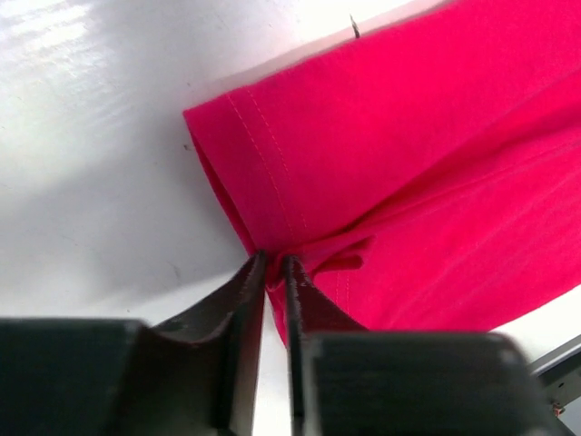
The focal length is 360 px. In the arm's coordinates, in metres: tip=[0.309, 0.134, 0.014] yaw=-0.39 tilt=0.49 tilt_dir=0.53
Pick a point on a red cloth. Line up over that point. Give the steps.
Red cloth: pixel (408, 159)
Where the gripper would land: (275, 262)
Offset right in the image: about 0.058 m
Offset up in the image: about 0.039 m
Image right, in the arm's axes = (cos(yaw), sin(yaw)) = (cos(-0.39), sin(-0.39)) = (0.925, -0.380)
Image up, in the arm's axes = (-sin(yaw), cos(yaw)) = (0.380, 0.925)
Move = offset right * image right + offset up * image up = 0.058 * (0.925, -0.380) + 0.039 * (0.380, 0.925) = (0.068, 0.014) m
Goal = tip + move = (0.309, 0.134) + (0.068, 0.014) = (0.377, 0.148) m
Length of the move = sqrt(0.068^2 + 0.014^2) = 0.069 m
Already lined up (within 0.02 m)? 0.069 >= 0.02, so no
